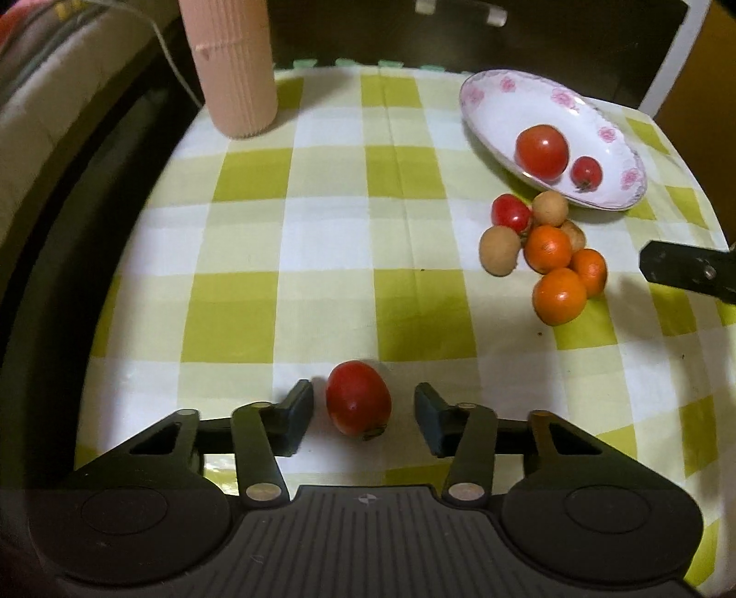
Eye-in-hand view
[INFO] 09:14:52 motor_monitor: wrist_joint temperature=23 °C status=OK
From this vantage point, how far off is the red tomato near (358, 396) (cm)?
14.0 cm.
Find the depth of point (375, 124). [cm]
26.3 cm.
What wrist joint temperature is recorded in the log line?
23 °C
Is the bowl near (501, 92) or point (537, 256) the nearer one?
Point (537, 256).
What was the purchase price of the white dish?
The photo cannot show that.
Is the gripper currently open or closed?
It is open.
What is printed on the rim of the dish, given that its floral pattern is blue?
The floral pattern on the dish is pink, not blue.
